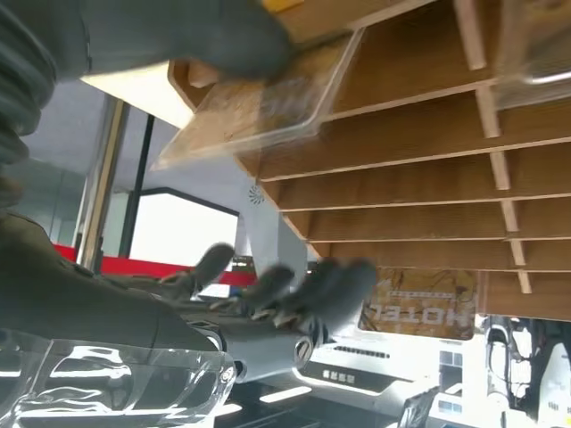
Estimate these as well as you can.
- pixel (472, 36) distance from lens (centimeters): 9.2
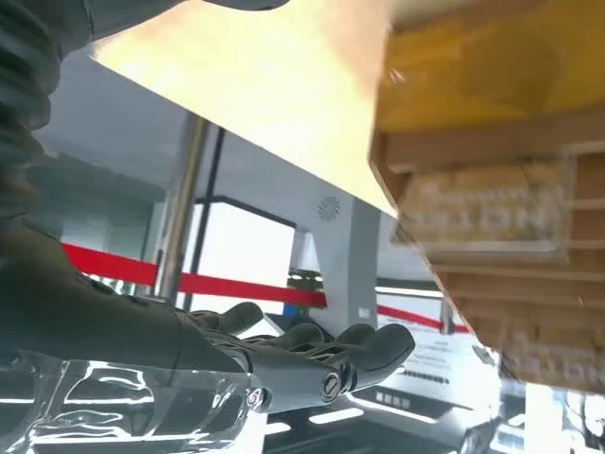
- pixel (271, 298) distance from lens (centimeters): 126.7
